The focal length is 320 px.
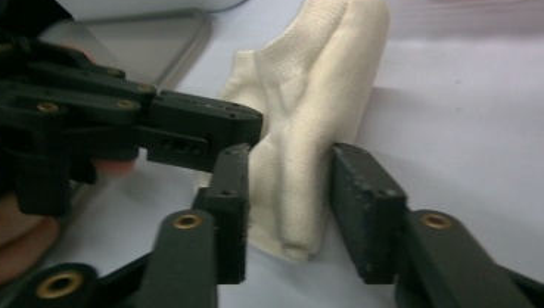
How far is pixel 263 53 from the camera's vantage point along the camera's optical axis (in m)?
0.101

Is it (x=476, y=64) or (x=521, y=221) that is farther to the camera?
(x=476, y=64)

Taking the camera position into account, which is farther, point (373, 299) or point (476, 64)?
point (476, 64)

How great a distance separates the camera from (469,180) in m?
0.100

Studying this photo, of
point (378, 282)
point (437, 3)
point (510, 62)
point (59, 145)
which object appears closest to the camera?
point (378, 282)

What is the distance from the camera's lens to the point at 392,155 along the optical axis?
116 mm

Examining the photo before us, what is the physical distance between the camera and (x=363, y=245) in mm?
71

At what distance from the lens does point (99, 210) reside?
0.578ft

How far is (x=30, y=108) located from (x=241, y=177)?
0.066m

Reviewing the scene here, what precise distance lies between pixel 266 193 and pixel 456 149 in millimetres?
65

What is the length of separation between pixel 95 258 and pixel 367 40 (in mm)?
156

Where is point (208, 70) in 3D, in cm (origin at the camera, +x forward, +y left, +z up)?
(20.7, 4.1, 5.4)

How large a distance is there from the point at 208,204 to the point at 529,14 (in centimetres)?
14.0

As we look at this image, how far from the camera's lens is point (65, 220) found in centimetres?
18.4

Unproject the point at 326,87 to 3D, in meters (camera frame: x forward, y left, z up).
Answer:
(0.090, -0.015, 0.019)

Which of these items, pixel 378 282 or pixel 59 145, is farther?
pixel 59 145

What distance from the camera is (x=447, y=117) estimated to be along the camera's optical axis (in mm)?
115

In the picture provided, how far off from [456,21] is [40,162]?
0.165 metres

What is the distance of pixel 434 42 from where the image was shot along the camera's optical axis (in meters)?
0.137

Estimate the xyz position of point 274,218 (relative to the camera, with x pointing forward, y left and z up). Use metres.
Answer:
(0.094, -0.001, -0.019)

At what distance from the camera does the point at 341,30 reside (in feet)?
0.291

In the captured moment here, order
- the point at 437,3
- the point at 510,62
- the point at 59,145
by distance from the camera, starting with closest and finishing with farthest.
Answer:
the point at 59,145
the point at 510,62
the point at 437,3

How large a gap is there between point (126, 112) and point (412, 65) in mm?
113
